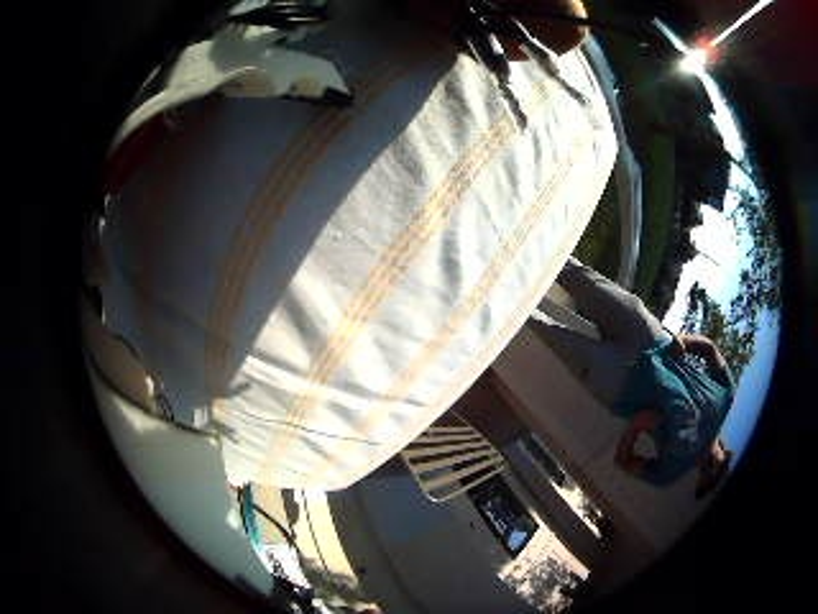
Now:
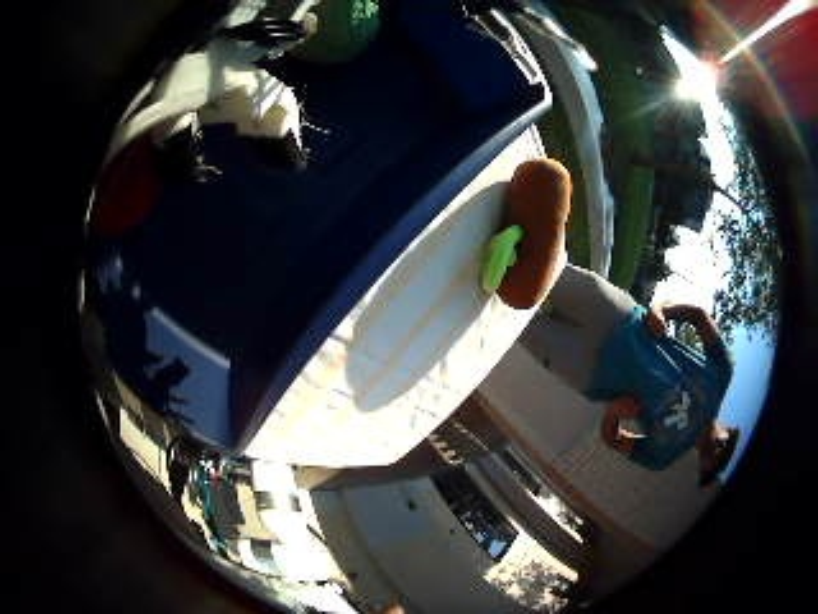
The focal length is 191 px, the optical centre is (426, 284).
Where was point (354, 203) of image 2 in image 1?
out of view
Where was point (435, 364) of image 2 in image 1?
[263, 311]
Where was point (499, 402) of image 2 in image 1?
[524, 393]
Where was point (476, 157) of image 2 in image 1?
moved
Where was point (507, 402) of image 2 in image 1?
[533, 393]
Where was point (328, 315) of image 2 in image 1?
moved
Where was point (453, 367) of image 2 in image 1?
[352, 334]
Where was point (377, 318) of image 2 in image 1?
out of view
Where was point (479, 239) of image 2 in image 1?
out of view
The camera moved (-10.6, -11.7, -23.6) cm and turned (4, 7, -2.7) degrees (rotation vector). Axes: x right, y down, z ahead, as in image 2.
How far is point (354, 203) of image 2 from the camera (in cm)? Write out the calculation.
In image 1: out of view, so can't triangulate
Depth by eye: about 14.6 cm
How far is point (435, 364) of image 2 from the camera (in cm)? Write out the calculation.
In image 1: (263, 311)
Lens distortion: too large to triangulate
Depth by eye: about 30.1 cm
